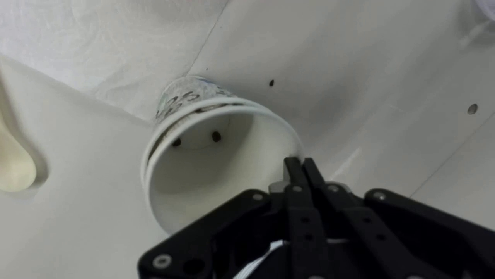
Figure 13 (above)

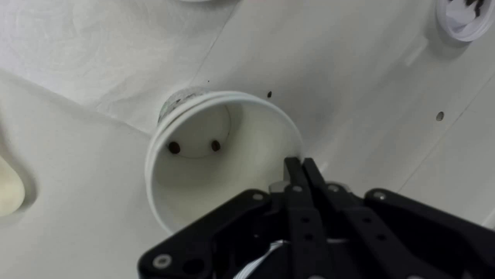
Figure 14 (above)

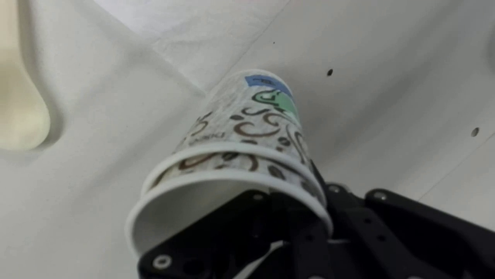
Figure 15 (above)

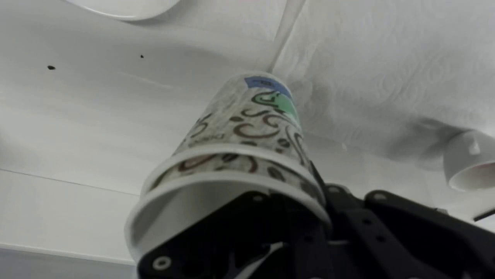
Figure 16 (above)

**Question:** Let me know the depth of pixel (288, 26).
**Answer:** 0.22 metres

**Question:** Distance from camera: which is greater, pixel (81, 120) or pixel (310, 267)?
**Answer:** pixel (81, 120)

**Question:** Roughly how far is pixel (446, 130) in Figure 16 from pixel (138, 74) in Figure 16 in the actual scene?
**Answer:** 0.32 metres

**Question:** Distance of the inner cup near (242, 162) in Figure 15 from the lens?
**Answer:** 0.11 metres

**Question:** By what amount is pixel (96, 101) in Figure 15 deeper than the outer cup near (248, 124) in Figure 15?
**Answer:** 0.07 metres

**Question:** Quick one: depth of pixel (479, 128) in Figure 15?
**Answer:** 0.37 metres

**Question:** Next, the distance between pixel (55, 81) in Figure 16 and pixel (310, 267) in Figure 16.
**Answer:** 0.31 metres

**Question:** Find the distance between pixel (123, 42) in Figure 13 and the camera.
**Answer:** 0.23 metres

